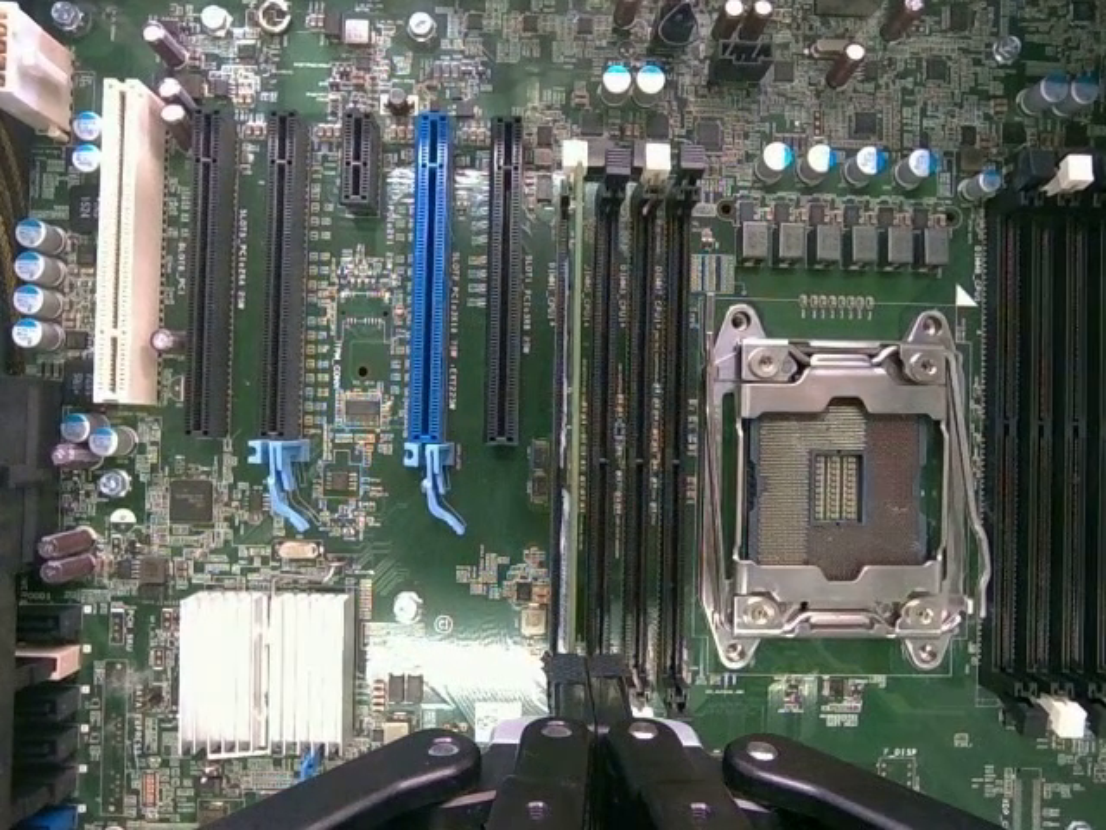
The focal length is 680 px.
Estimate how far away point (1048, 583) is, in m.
0.20
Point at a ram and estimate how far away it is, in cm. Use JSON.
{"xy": [562, 398], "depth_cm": 19.2}
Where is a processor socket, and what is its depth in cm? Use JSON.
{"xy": [842, 486], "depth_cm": 19.4}
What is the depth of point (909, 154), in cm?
19.4
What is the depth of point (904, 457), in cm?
19.5
